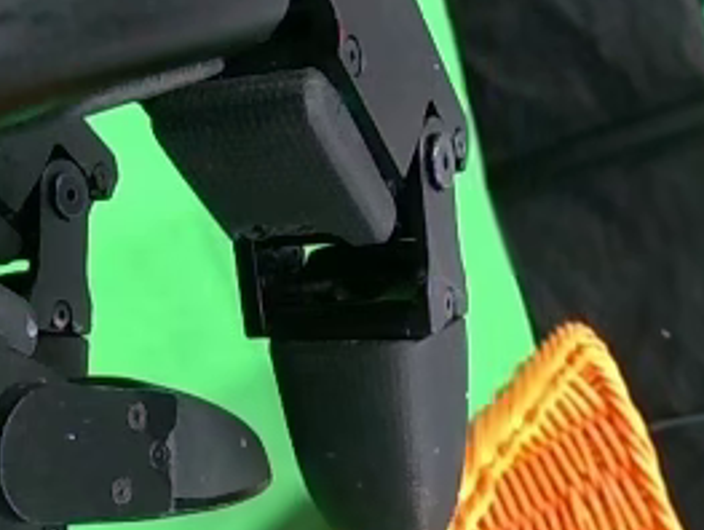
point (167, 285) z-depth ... 12.5 in
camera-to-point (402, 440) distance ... 5.0 in
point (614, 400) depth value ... 15.3 in
